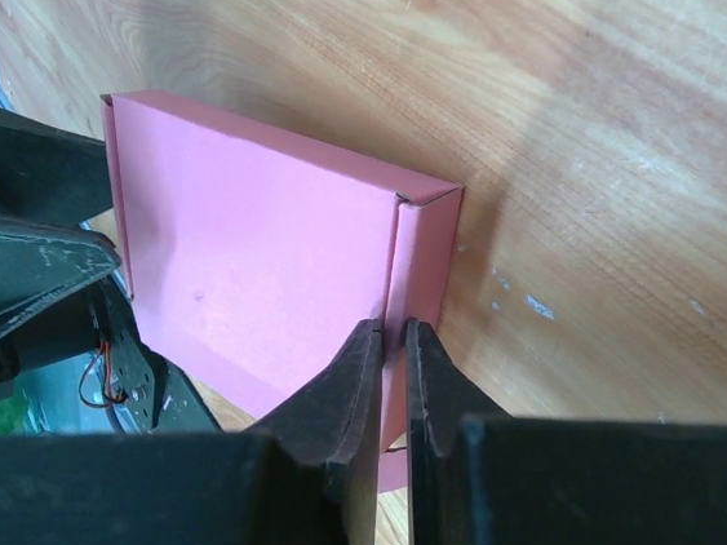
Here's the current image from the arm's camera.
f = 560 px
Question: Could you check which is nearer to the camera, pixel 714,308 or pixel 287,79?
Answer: Pixel 714,308

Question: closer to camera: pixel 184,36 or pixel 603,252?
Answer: Pixel 603,252

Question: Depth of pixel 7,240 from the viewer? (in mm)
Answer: Around 175 mm

